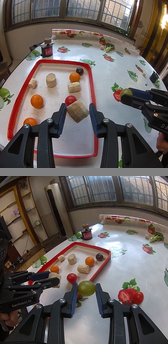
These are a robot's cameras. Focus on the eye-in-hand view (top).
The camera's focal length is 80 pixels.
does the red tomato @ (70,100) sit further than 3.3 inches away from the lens Yes.
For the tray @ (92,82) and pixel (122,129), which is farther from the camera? That's the tray @ (92,82).
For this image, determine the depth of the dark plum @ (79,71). 11.0 inches or so.
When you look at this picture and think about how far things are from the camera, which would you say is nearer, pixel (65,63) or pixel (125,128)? Pixel (125,128) is closer to the camera.
